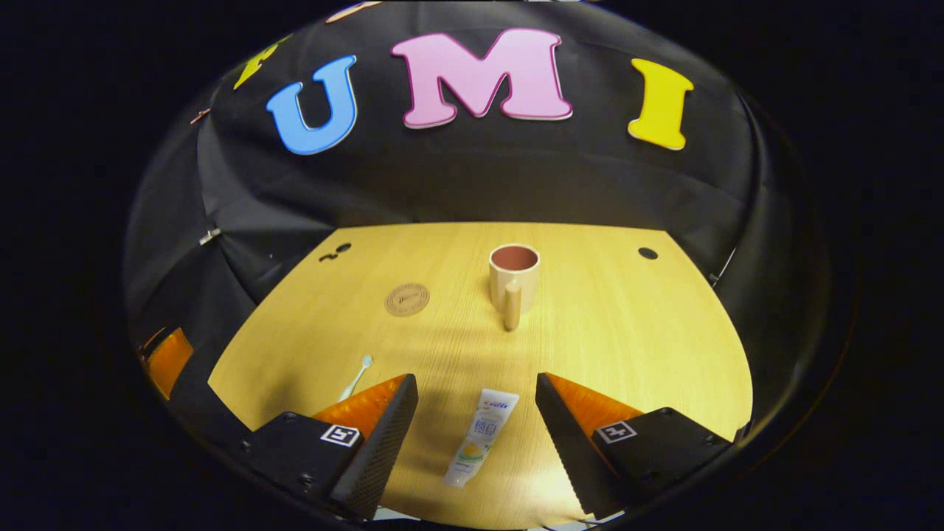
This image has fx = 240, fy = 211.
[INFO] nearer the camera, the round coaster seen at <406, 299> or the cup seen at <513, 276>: cup
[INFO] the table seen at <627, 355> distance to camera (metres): 0.269
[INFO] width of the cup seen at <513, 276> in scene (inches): 2.8
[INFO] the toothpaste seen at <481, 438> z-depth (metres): 0.211
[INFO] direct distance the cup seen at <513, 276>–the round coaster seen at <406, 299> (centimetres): 21.7
